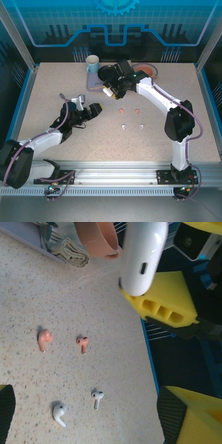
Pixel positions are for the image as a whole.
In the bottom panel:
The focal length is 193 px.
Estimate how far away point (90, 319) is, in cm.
41.0
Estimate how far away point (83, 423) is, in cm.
30.6
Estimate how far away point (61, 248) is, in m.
0.314
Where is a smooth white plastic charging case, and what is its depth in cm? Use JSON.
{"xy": [142, 251], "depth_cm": 11.3}
